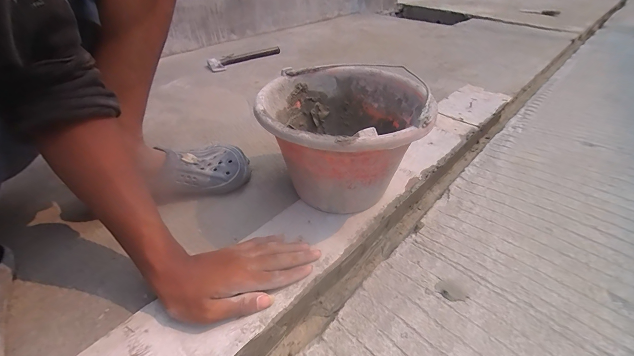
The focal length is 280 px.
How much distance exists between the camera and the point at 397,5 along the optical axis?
180.6 cm

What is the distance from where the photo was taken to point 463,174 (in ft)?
1.732

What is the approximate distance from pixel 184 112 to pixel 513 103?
90.0 centimetres

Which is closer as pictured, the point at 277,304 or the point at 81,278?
the point at 277,304

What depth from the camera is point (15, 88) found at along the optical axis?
241 millimetres

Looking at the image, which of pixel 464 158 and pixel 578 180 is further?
pixel 464 158

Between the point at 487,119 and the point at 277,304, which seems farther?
the point at 487,119

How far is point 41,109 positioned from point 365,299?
392 mm

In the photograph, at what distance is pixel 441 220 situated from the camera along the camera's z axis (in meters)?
0.442

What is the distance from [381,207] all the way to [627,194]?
40.1 cm

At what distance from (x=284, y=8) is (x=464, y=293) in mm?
1363

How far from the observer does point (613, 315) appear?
306 mm

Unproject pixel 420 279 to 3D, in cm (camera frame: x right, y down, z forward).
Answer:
(13.4, 13.2, 36.2)

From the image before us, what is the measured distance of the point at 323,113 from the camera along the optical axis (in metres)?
0.502

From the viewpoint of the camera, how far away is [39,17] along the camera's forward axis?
0.740ft

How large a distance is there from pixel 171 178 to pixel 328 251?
10.63 inches

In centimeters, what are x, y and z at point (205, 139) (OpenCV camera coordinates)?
(-24.1, -8.3, 60.5)

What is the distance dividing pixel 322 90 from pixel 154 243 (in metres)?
0.343

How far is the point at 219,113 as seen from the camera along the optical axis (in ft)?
2.326

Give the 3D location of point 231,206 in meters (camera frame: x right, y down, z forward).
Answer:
(-0.143, 0.047, 0.467)

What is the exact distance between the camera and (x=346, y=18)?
1.501 metres

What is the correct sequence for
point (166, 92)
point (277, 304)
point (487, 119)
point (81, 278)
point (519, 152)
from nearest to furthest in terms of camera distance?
point (277, 304), point (81, 278), point (519, 152), point (487, 119), point (166, 92)

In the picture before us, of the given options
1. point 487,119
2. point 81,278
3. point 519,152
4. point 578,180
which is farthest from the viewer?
point 487,119
